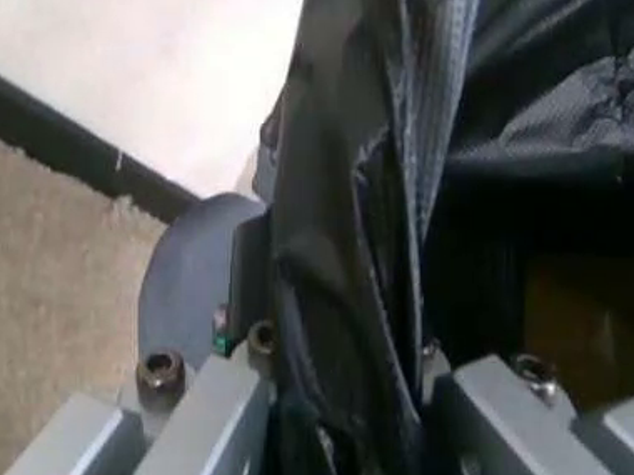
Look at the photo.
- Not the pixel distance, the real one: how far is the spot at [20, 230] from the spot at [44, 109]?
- 3.4 inches.
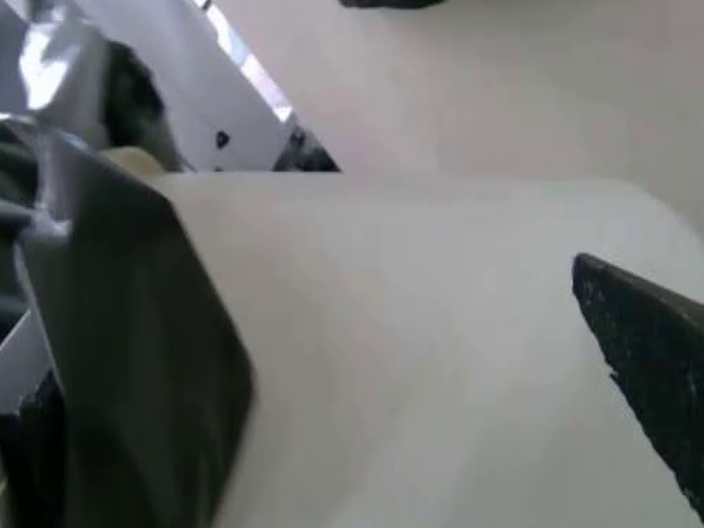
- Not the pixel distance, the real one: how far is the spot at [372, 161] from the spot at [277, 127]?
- 30.5 inches.
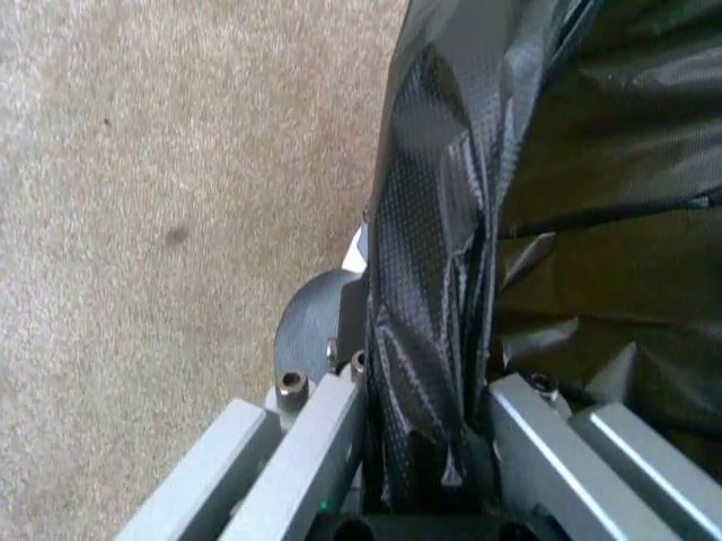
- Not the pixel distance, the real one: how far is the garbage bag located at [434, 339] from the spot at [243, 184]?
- 11.7 inches.
